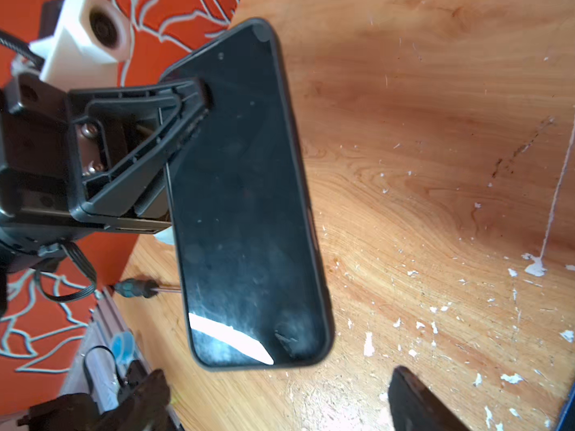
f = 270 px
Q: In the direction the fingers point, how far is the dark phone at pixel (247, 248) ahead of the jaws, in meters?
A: Close to 0.040 meters.
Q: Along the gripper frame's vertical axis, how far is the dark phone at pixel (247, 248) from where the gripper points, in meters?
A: The gripper should go 0.028 meters up.
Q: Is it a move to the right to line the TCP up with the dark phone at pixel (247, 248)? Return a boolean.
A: False
